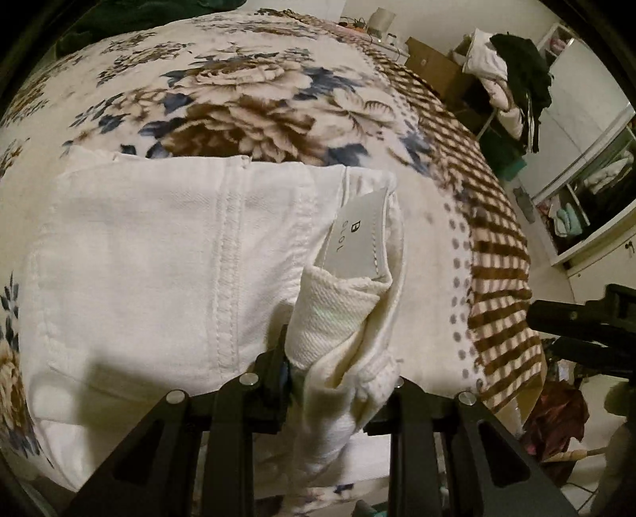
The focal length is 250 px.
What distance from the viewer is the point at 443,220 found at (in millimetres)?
229

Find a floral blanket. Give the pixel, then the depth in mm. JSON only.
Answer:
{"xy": [247, 103], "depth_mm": 218}

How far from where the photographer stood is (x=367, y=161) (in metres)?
0.227

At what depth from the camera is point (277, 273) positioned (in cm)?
13.5

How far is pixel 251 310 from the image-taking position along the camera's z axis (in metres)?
0.123

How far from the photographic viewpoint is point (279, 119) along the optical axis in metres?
0.218

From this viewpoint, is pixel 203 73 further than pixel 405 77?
No

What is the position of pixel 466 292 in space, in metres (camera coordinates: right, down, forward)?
(0.142, 0.023, 0.206)

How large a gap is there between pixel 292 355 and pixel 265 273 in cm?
5.9

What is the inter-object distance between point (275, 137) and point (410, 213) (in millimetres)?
148

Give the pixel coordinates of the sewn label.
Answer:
[357, 247]

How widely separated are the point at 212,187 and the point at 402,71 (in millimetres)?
573

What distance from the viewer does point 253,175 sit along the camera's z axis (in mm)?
141

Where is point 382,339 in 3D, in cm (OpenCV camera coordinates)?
(2.1, 2.3, 7.6)

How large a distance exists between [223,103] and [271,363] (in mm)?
266

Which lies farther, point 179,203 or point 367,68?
point 367,68

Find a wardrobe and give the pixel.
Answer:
(588, 167)

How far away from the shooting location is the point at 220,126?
19.4 centimetres

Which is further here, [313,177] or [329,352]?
[313,177]

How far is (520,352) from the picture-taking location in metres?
0.206
